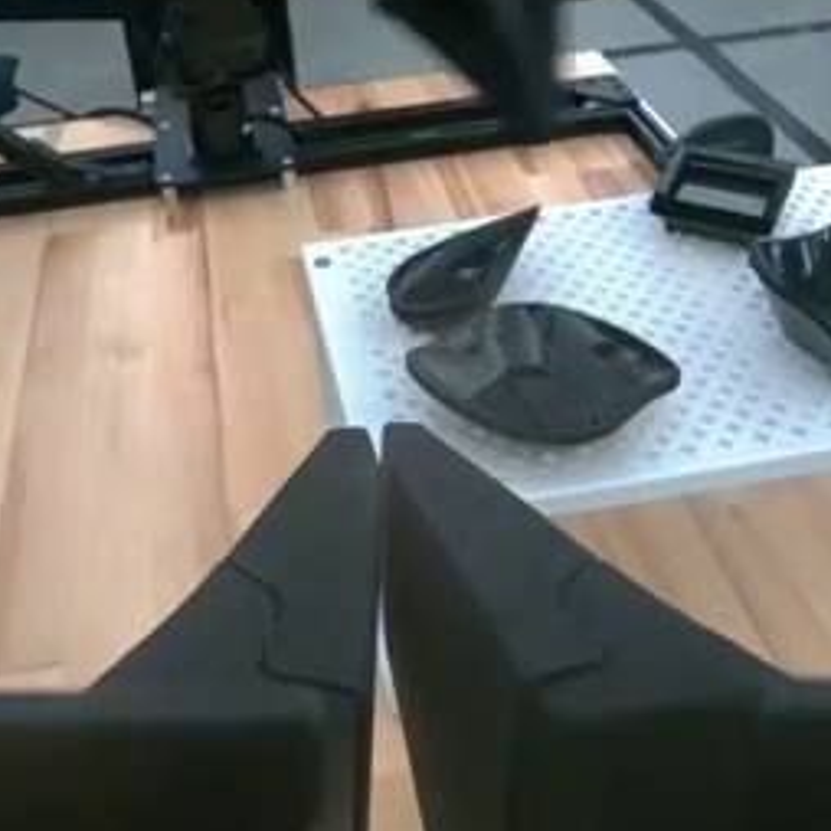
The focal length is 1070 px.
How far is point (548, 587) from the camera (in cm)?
7.0
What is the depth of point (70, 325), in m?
0.79
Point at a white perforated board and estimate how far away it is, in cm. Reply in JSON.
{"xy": [763, 423], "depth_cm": 44.6}
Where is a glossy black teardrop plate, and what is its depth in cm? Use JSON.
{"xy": [538, 374], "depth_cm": 44.4}
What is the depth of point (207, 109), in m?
0.93
